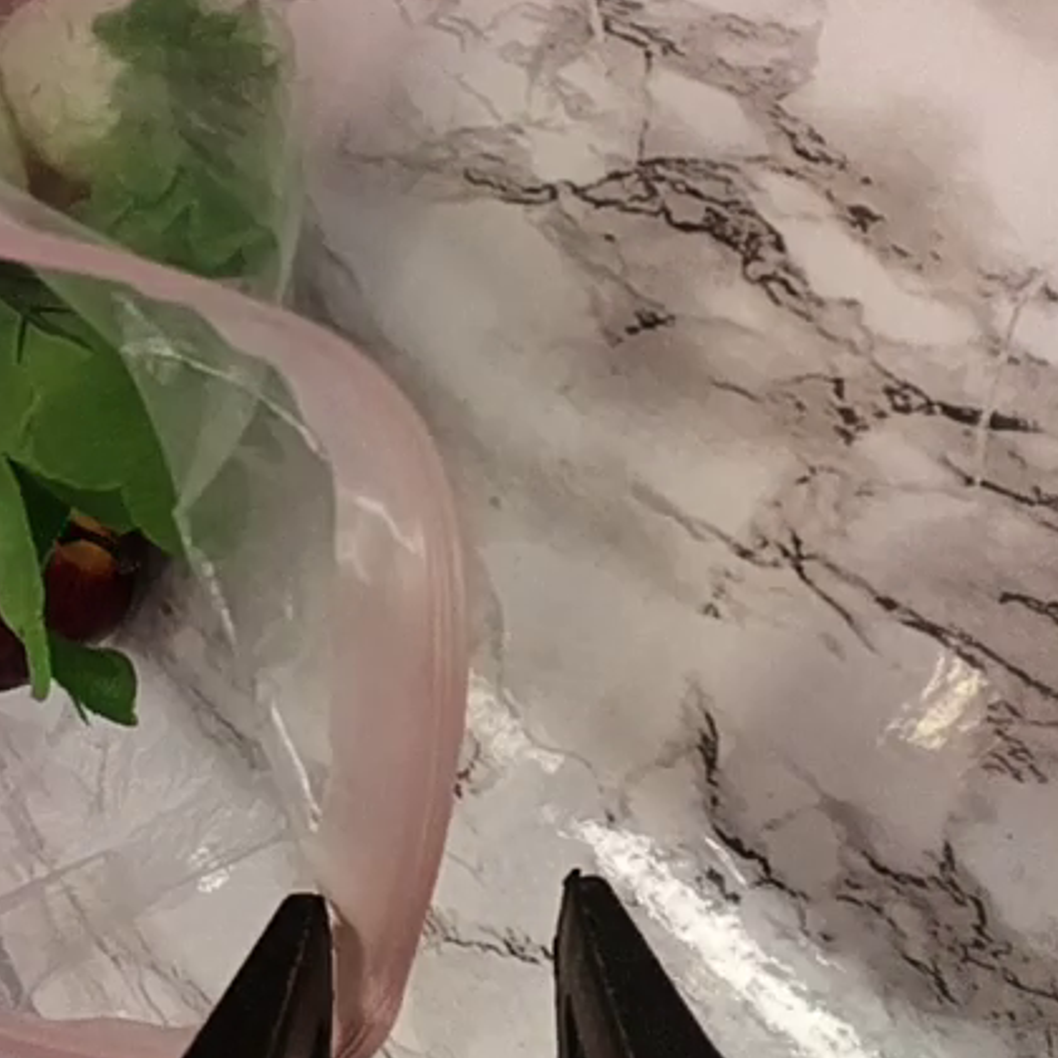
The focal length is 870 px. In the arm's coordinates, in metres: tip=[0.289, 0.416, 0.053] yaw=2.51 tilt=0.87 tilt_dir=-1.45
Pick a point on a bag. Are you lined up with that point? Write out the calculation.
Bag: pixel (21, 885)
Where the gripper would land, going straight down: (598, 849)
Error right in the picture ≈ -0.214 m
Error up in the picture ≈ -0.058 m
Picture right, in the arm's axes = (cos(yaw), sin(yaw)) = (cos(2.51), sin(2.51)) = (-0.807, 0.590)
Picture up, in the arm's axes = (-sin(yaw), cos(yaw)) = (-0.590, -0.807)
Move = error right × picture right + error up × picture up = -0.214 × (-0.807, 0.590) + (-0.058) × (-0.590, -0.807) = (0.207, -0.079) m
Goal = tip + move = (0.289, 0.416) + (0.207, -0.079) = (0.496, 0.337) m
Length of the move = √(0.207² + (-0.079)²) = 0.222 m
Lined up (within 0.02 m)? 0.222 ≥ 0.02, so no
